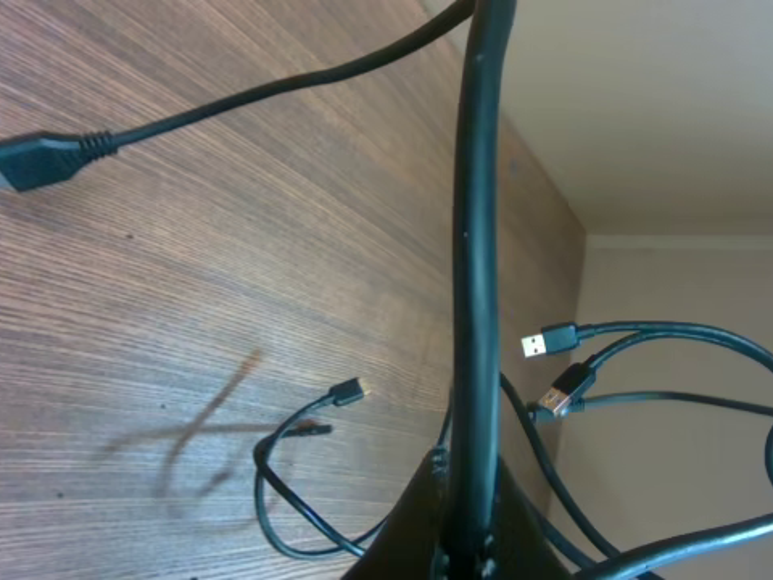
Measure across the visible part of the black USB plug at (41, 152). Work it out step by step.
Physical size ≈ 2.3 cm
Edges: (37, 133), (50, 184)
Size in the image = √((50 − 37)² + (184 − 133)²) = 53 px
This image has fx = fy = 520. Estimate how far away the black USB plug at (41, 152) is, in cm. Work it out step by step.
Depth = focal length × physical size ÷ size in the image = 520 × 2.3 ÷ 53 = 22.6 cm
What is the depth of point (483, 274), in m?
0.068
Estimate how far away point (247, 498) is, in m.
0.366
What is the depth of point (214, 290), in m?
0.338
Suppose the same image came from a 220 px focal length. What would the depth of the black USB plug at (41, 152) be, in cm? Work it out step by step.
Depth = focal length × physical size ÷ size in the image = 220 × 2.3 ÷ 53 = 9.5 cm
